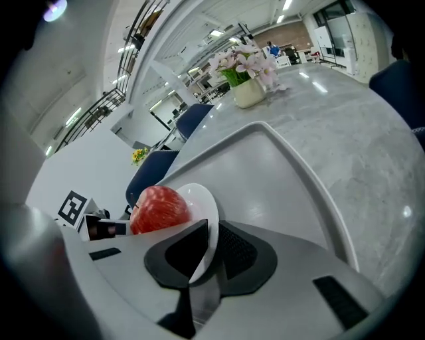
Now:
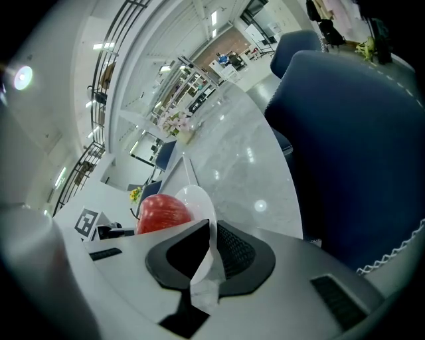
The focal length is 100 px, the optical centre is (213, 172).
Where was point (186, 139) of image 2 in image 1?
[249, 101]
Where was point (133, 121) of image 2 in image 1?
[164, 76]
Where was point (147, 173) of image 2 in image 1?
[160, 135]
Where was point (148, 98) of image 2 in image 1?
[188, 55]
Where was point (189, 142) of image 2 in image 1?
[251, 108]
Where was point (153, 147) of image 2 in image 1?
[174, 111]
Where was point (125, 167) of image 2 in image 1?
[141, 122]
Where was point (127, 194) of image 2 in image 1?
[131, 152]
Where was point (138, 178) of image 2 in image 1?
[150, 137]
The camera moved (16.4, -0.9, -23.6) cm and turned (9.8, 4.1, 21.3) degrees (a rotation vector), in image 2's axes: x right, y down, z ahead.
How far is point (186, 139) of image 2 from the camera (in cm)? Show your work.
Match in image 1: (249, 101)
Lens distortion: too large to triangulate
Depth by eye ≈ 53.7 cm
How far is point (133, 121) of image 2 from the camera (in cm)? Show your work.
Match in image 1: (164, 76)
Lens distortion: too large to triangulate
Depth by eye ≈ 230.0 cm
